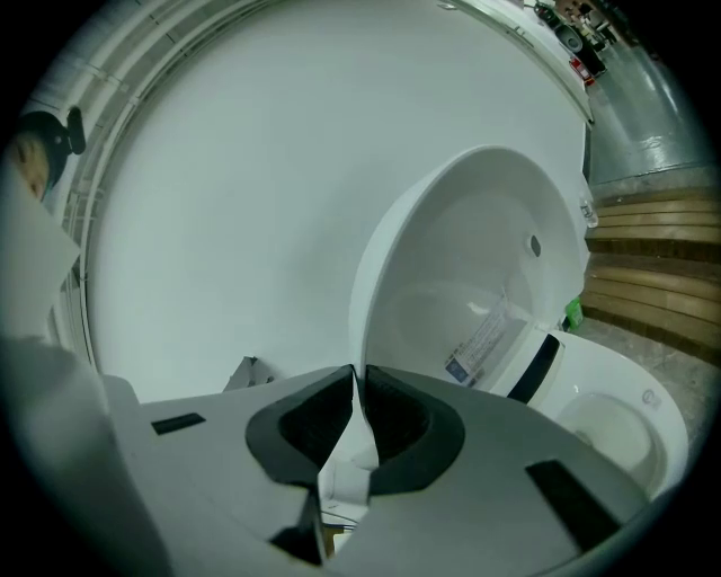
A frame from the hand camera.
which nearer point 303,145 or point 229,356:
point 303,145
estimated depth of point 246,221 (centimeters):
40.5
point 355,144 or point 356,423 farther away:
point 356,423
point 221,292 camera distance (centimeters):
42.6
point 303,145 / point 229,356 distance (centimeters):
69.0
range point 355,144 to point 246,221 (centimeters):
37.3
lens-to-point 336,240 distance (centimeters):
42.7
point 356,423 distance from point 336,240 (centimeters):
61.2
